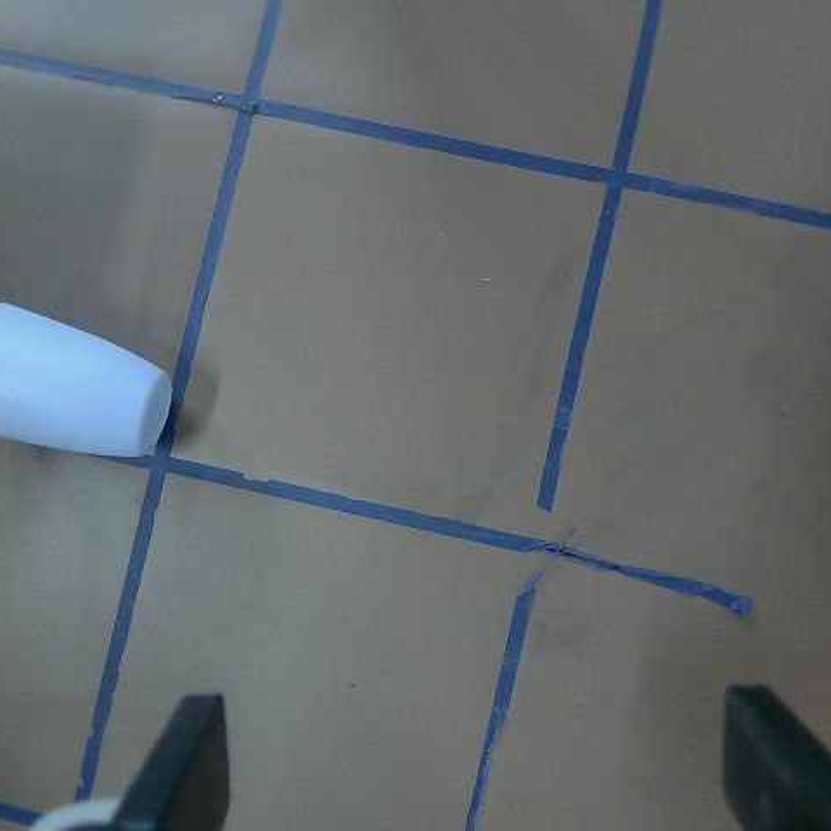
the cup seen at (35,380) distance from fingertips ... 373 millimeters.
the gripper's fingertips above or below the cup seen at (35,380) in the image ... Below.
